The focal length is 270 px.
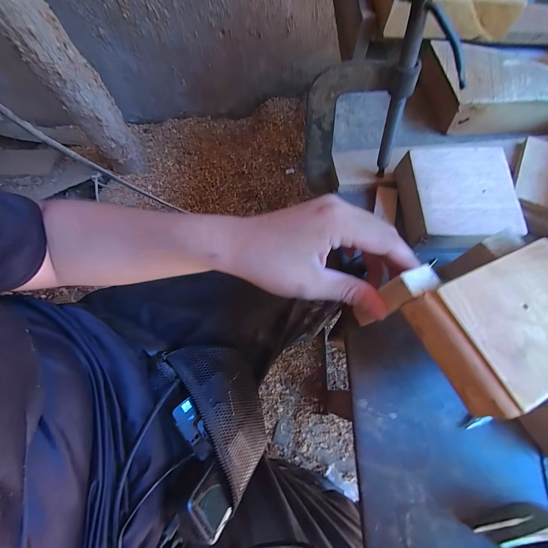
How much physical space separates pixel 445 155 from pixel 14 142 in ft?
5.355

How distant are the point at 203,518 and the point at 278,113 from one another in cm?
125.2

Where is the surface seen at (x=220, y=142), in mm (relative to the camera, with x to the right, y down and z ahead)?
(-233, -573, 1172)

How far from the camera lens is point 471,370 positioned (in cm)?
14.6

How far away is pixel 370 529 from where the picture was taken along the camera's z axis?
0.180 m

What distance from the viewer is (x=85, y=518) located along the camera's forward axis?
242mm

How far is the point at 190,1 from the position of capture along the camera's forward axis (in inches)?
32.38

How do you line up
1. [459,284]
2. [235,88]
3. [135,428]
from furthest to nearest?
[235,88], [135,428], [459,284]

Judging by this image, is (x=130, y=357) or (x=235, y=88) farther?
(x=235, y=88)

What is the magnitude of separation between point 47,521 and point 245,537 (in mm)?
217

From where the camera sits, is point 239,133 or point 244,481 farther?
point 239,133

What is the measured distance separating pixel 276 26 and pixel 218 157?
462 millimetres

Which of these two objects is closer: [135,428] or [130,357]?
[135,428]

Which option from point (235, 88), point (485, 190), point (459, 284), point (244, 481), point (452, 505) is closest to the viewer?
point (459, 284)

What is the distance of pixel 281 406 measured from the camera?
2.803 ft

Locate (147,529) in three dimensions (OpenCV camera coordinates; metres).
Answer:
(-0.129, 0.262, 0.274)

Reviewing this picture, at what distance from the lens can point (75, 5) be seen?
0.848 m

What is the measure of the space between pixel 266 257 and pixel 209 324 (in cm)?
22.4

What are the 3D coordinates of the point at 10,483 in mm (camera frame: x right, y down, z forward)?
(-166, 133, 170)

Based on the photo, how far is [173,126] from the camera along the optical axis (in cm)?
120.2

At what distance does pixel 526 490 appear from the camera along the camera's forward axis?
18.7 cm

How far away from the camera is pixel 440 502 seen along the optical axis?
0.610 feet

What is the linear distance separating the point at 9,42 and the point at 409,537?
3.681 feet
